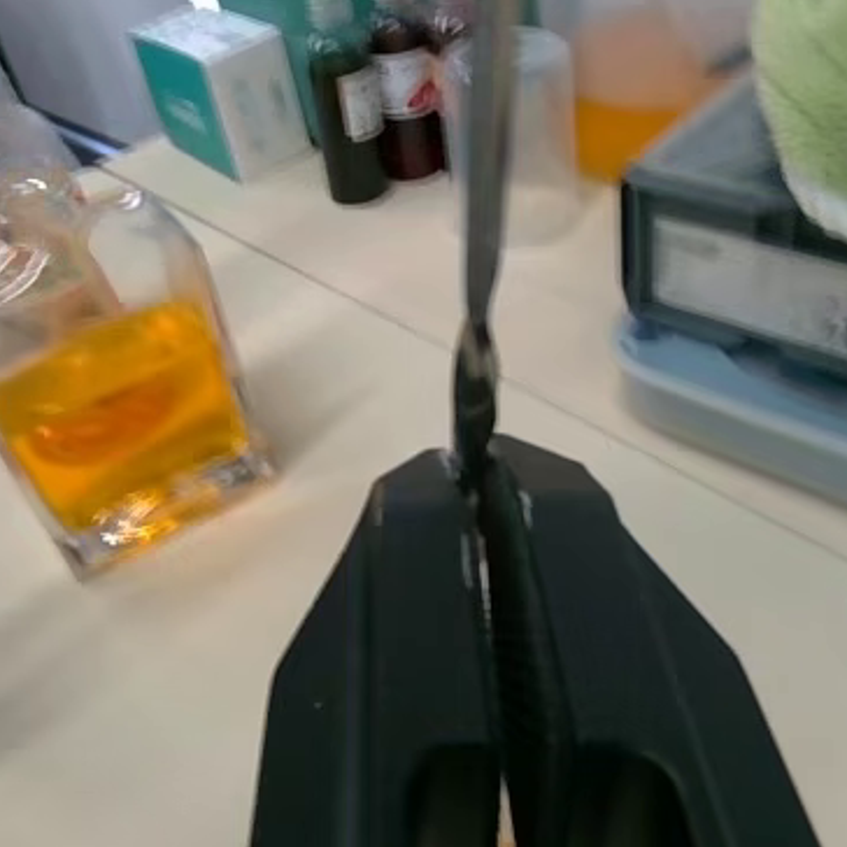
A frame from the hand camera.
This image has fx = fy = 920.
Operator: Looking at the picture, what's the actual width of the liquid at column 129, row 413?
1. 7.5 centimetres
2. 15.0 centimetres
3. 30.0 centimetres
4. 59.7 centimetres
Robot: 1
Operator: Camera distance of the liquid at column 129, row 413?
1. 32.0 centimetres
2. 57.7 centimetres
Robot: 1
